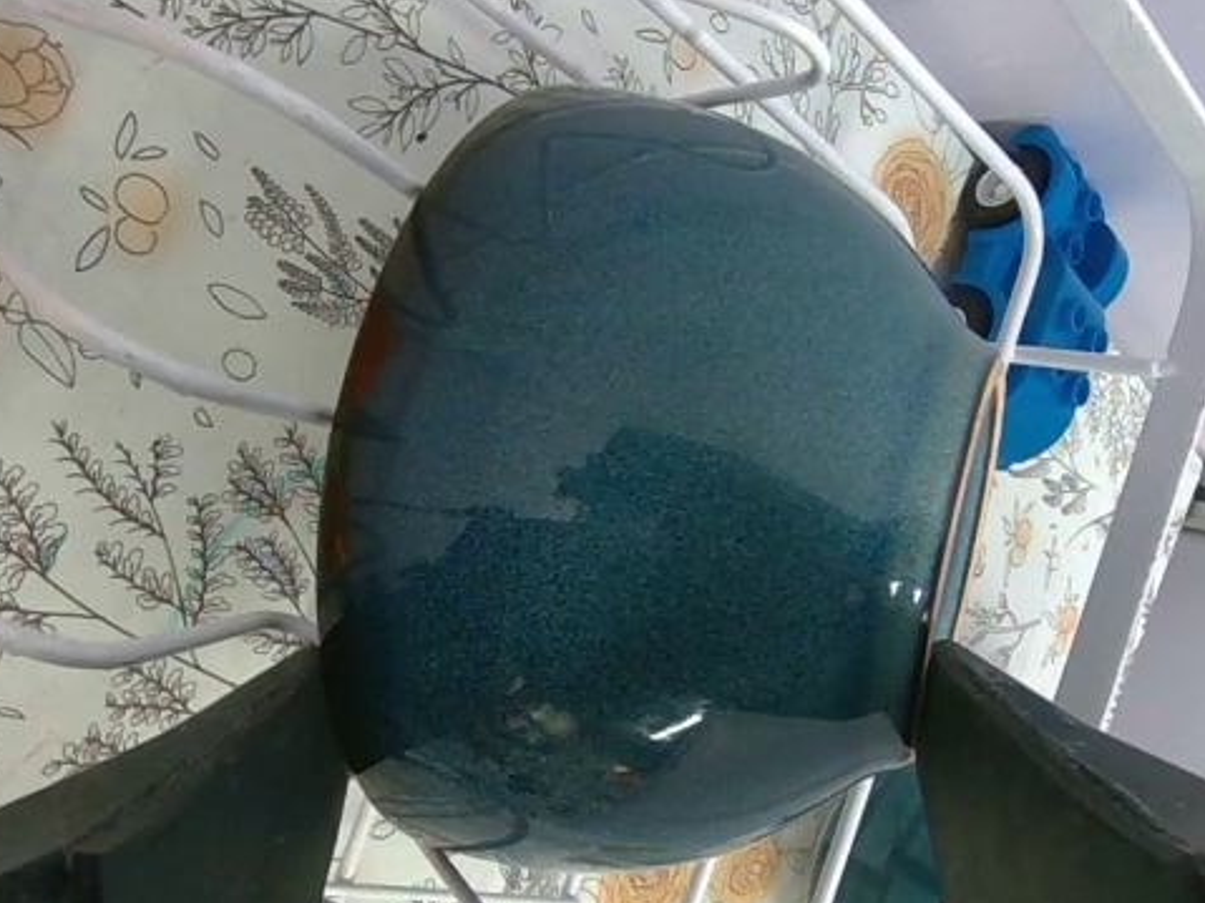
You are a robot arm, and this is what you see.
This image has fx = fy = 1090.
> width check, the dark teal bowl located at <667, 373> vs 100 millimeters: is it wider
no
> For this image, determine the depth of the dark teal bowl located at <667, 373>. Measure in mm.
around 119 millimeters
